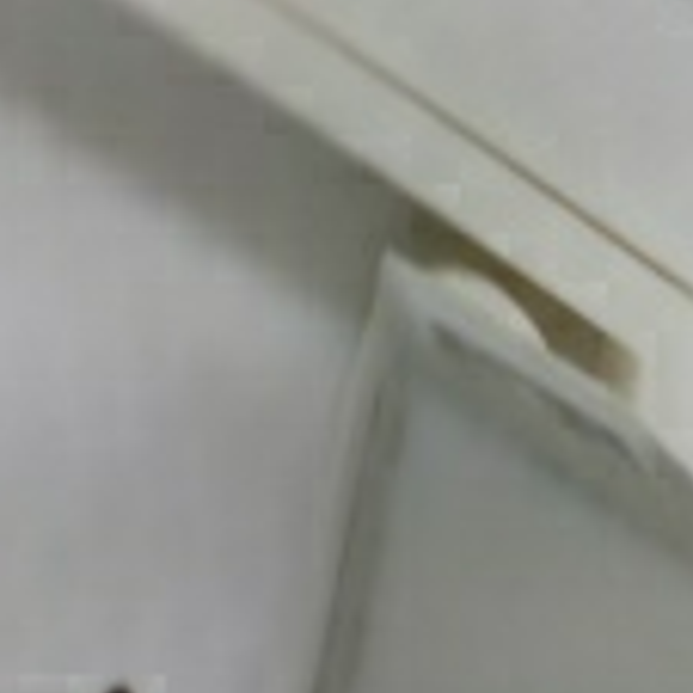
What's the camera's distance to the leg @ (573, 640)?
5.6 cm.

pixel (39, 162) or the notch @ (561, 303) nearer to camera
The notch @ (561, 303).

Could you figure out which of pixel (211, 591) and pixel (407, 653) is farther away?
Pixel (211, 591).

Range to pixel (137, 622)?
15.5 cm.

